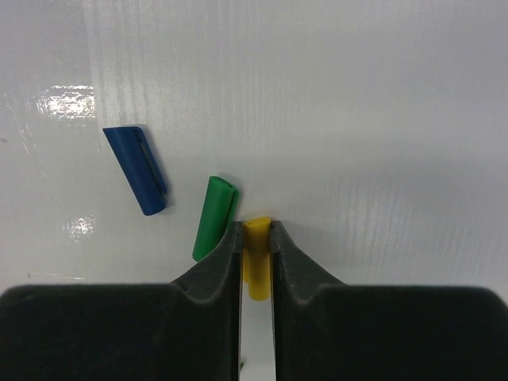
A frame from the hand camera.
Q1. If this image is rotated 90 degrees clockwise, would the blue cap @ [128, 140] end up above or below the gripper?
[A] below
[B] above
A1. [B]

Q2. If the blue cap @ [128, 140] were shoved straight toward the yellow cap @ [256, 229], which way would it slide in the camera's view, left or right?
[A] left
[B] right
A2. [B]

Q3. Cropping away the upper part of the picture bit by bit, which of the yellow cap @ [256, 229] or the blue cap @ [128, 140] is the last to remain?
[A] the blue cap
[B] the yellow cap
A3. [B]

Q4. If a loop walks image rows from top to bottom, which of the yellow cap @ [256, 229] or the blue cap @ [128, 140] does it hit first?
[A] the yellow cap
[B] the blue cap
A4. [B]

